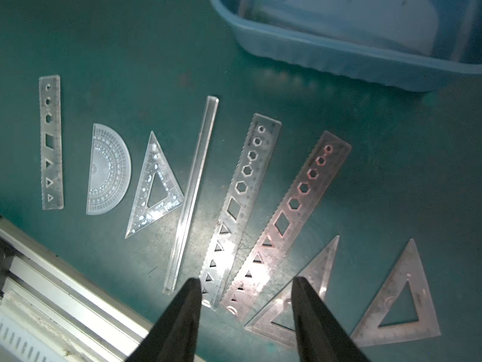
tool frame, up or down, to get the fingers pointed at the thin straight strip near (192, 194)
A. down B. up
A. down
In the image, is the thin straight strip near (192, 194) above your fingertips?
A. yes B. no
A. yes
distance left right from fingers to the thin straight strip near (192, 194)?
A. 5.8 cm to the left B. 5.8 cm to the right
A. 5.8 cm to the left
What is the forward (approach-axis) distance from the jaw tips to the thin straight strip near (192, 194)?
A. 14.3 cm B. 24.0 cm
A. 14.3 cm
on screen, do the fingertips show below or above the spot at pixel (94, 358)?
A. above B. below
A. above
